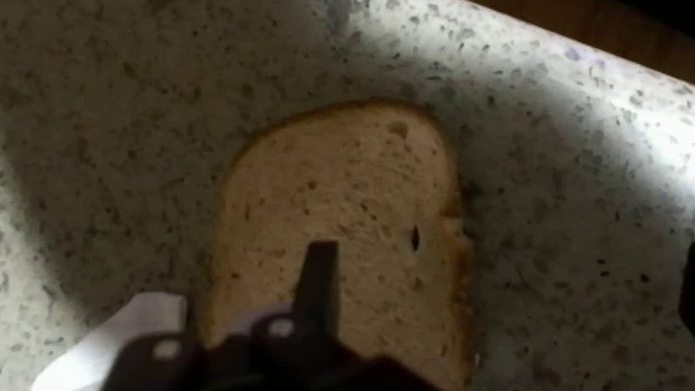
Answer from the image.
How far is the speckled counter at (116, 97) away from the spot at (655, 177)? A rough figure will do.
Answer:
Approx. 8 inches.
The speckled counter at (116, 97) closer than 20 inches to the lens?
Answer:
Yep.
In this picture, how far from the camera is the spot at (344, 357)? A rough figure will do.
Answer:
Approx. 4 inches.
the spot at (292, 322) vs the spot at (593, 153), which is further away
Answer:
The spot at (593, 153).
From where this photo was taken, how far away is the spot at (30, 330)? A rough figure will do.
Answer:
Approx. 11 inches.
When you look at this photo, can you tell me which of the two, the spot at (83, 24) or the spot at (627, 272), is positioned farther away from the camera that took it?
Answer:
The spot at (83, 24).
